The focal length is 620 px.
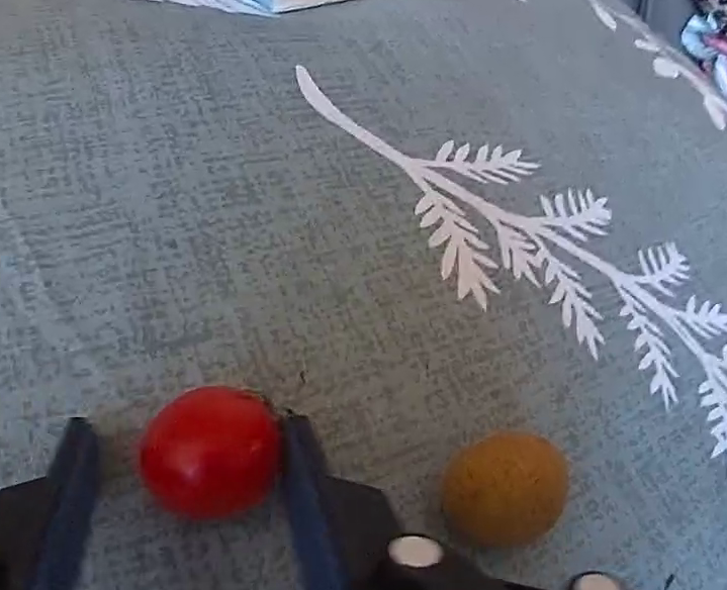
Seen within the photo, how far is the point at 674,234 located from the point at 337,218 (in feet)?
0.506

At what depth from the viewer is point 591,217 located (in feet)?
0.740

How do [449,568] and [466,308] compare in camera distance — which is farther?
[466,308]

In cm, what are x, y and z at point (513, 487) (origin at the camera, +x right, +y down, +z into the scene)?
(3.3, 3.9, 12.5)

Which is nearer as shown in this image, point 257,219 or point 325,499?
point 325,499

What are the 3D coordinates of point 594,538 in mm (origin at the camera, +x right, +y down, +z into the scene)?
(63, 61, 146)

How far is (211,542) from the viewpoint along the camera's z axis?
11.7 centimetres

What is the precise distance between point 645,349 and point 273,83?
15.6cm

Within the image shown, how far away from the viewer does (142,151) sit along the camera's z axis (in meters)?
0.173

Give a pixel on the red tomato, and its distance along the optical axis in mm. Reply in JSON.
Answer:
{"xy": [211, 454], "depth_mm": 109}

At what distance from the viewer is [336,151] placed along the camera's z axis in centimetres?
19.8

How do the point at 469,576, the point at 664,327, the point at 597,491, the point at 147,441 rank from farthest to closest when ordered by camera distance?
the point at 664,327 > the point at 597,491 > the point at 147,441 > the point at 469,576

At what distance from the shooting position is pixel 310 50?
0.228 meters

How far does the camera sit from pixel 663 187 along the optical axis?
25.9 cm

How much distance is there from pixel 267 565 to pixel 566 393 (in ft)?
0.316

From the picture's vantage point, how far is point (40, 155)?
0.160m

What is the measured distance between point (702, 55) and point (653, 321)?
138.7cm

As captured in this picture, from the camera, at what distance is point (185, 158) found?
177mm
